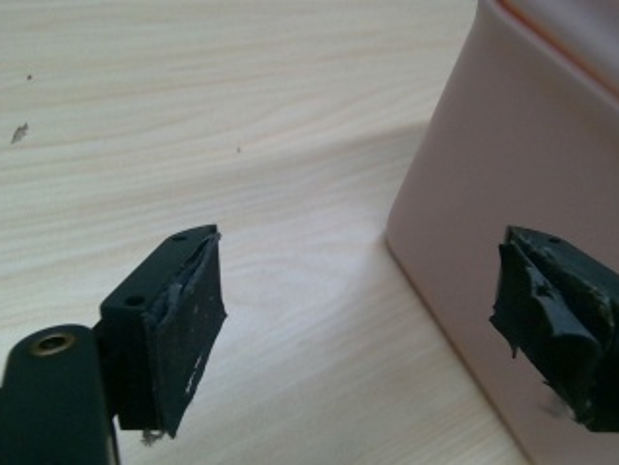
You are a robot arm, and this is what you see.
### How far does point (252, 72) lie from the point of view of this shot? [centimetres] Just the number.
29.9

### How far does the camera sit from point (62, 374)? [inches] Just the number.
2.4

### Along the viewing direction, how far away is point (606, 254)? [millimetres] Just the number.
132

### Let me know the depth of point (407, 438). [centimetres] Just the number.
17.0

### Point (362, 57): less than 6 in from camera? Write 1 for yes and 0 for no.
0

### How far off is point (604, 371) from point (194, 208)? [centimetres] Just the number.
19.1

